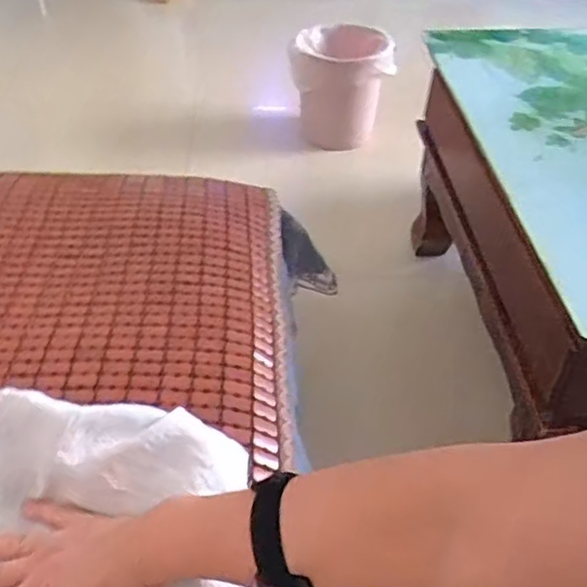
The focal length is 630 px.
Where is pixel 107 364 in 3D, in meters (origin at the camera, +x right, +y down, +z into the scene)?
(-0.187, 0.072, 0.636)

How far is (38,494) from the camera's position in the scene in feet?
1.69

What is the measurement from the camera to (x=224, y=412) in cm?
61.3

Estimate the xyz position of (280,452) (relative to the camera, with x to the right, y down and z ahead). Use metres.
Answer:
(-0.013, 0.152, 0.616)

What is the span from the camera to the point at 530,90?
3.351 ft

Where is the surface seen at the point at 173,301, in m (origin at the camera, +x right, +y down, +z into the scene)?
(-0.137, 0.008, 0.718)

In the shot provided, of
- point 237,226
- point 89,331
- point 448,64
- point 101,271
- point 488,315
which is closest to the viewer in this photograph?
point 89,331

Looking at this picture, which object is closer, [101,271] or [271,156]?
[101,271]

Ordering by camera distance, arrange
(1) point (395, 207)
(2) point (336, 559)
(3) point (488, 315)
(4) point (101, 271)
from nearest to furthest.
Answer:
(2) point (336, 559) → (4) point (101, 271) → (3) point (488, 315) → (1) point (395, 207)

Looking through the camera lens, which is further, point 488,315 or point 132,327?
point 488,315

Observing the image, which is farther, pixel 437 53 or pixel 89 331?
pixel 437 53

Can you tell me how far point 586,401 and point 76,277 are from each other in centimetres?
60.5

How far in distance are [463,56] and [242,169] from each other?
866 mm

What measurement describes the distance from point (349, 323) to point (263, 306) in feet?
1.39

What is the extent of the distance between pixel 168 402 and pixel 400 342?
62.7 centimetres

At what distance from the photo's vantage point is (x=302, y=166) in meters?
1.69

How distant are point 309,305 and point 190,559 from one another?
0.76 meters

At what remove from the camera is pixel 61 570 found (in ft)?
1.44

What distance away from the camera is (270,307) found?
76.8cm

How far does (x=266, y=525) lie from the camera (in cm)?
39.0

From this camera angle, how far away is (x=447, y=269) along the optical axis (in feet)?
4.42

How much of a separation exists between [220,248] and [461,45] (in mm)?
646

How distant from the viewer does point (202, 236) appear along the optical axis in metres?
0.82
